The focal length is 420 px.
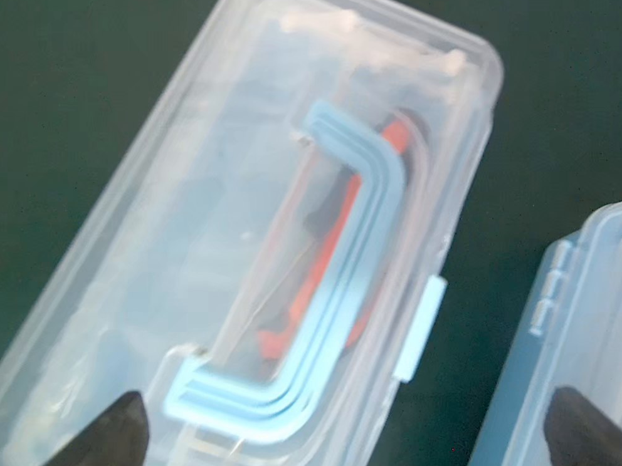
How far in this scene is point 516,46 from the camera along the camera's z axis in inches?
13.17

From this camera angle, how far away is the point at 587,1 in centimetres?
34.0

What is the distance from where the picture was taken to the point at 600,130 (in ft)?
1.051

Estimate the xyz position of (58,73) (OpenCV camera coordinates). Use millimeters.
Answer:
(-205, -123, 342)

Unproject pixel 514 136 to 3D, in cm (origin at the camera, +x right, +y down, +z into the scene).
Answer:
(16.2, -7.2, 32.1)

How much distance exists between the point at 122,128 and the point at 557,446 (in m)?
0.332

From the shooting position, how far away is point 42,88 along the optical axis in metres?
0.341

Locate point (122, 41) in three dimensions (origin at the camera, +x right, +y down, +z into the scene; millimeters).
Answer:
(-157, -150, 346)

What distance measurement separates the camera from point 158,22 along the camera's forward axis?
0.348 m

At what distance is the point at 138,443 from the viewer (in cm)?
10.5

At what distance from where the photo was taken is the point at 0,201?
325 millimetres

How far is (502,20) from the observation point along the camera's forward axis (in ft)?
1.114

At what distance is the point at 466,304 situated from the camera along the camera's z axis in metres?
0.299
